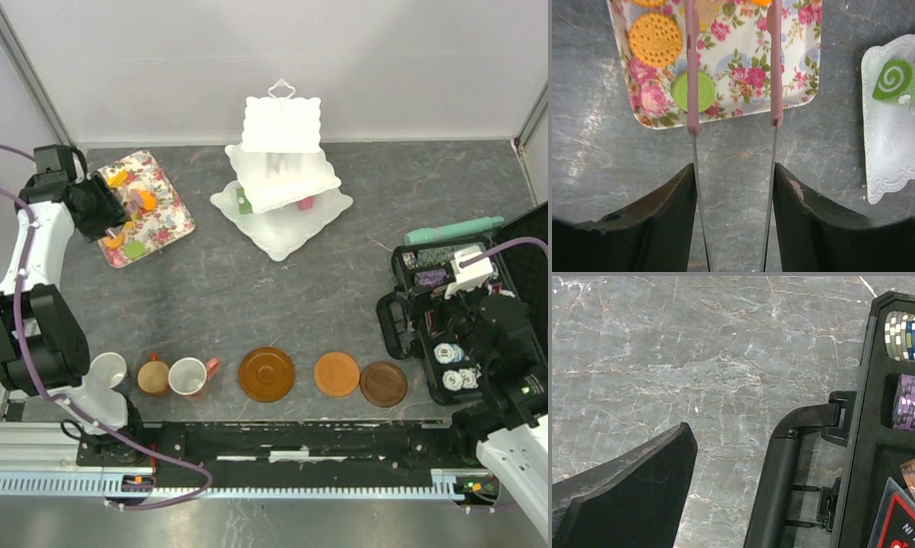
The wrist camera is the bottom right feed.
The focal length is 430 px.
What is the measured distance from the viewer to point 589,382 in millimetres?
384

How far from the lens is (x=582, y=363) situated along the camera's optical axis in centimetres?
39.2

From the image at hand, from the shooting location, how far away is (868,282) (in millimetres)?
370

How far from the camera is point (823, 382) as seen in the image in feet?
1.130

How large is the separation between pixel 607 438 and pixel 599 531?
10.98 inches

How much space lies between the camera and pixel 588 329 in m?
0.403

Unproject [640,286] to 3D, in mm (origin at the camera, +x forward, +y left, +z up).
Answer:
(411, 84, 117)

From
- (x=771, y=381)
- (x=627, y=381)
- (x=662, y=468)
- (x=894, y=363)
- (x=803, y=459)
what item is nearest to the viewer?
(x=662, y=468)

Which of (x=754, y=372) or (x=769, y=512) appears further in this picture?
(x=754, y=372)

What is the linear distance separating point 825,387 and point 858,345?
0.049m

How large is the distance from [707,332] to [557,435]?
0.473ft

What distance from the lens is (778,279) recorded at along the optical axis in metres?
0.388

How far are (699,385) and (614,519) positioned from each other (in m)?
0.269

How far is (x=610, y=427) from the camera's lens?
14.39 inches

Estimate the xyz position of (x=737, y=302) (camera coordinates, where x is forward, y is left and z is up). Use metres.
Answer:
(0.387, -0.005, 0.100)

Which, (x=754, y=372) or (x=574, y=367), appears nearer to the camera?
(x=754, y=372)

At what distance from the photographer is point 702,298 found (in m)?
0.395

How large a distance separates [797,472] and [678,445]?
19.9cm

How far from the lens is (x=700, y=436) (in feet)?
1.145

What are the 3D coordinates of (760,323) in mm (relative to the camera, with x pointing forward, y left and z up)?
(375, -25, 78)

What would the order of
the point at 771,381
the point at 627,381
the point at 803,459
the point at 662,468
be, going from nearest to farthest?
1. the point at 662,468
2. the point at 803,459
3. the point at 771,381
4. the point at 627,381

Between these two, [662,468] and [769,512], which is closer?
[662,468]

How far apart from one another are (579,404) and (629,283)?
0.122 meters
